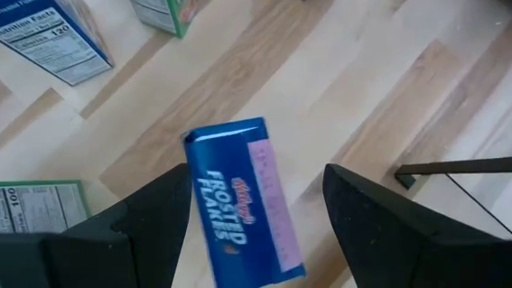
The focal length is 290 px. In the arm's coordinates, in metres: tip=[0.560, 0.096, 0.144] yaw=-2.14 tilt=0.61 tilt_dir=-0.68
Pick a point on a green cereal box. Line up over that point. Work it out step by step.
Green cereal box: at (31, 206)
Spot straight below the gripper: (251, 179)
Gap right in the picture ≈ -0.120 m
Gap up in the picture ≈ -0.013 m
Picture right, in the arm's axes = (cos(yaw), sin(yaw)) = (cos(-2.14), sin(-2.14)) = (-0.539, -0.842)
Picture up, in the arm's axes = (-sin(yaw), cos(yaw)) = (0.842, -0.539)
Move = gap right × picture right + gap up × picture up = -0.120 × (-0.539, -0.842) + (-0.013) × (0.842, -0.539) = (0.054, 0.108) m
Target = tip + move = (0.560, 0.096) + (0.054, 0.108) = (0.614, 0.204) m
Length of the move = √(0.054² + 0.108²) = 0.121 m
Already lined up (within 0.02 m)? 0.121 ≥ 0.02, so no
